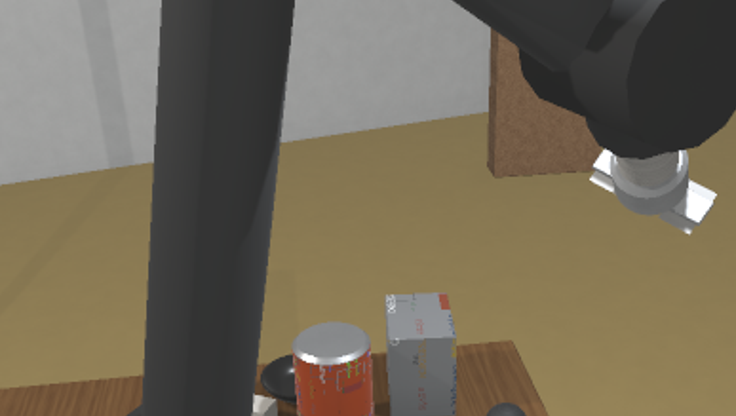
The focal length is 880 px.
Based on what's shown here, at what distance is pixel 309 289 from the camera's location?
2575 mm

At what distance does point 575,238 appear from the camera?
9.292 ft

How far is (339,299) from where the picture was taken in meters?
2.515

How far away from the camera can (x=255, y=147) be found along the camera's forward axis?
50.0cm
